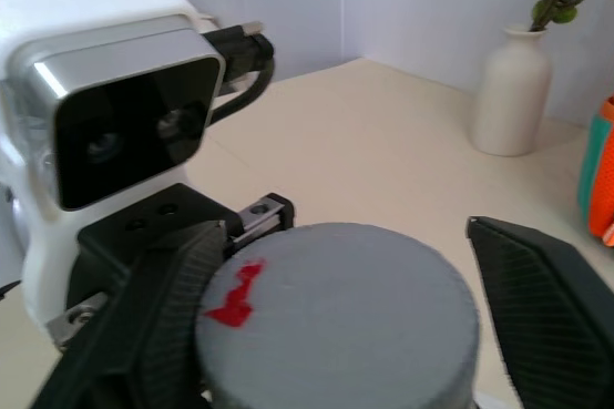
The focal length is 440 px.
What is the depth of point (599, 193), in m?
0.36
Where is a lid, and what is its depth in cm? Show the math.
Position in the image: (344, 315)
Opposite edges: (196, 345), (479, 345)
Size in the image = 479 - 196 = 283 px
Physical size ~ 4.6 cm
Distance = focal length * physical size / size in the image = 440 * 4.6 / 283 = 7.2 cm
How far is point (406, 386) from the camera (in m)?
0.06
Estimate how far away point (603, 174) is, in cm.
35.5
